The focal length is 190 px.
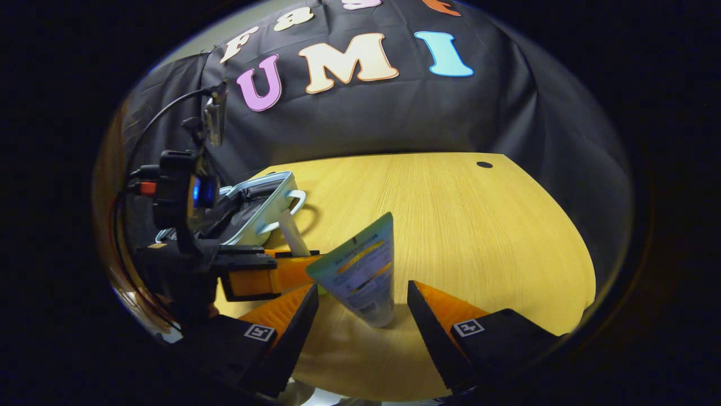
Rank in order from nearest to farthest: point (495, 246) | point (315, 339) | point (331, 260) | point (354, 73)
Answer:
point (331, 260) < point (315, 339) < point (495, 246) < point (354, 73)

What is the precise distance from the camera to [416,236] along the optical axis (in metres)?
0.279

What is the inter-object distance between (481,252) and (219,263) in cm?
32.0

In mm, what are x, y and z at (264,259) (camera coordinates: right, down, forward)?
(-93, 55, 152)

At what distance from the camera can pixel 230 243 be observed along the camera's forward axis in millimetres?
241

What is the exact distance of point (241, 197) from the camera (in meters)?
0.510

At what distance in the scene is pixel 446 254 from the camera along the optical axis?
0.233 m

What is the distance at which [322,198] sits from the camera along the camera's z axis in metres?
0.456

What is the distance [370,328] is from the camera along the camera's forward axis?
16.2cm

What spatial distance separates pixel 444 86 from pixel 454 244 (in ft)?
2.085

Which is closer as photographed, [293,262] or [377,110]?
[293,262]

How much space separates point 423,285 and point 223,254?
7.65 inches

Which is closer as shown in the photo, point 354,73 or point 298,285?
point 298,285

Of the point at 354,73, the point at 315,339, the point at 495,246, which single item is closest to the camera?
the point at 315,339

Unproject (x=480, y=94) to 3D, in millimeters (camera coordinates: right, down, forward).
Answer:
(459, -499, 433)

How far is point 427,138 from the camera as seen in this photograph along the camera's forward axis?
2.014ft

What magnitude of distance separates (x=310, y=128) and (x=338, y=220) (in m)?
0.548

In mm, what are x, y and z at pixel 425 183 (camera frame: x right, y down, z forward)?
(163, -73, 427)

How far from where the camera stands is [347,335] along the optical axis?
0.157 m

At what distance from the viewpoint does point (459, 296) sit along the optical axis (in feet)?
0.557

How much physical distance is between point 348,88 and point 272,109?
367 millimetres

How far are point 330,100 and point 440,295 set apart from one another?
0.754m

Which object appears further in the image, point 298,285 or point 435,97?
point 435,97
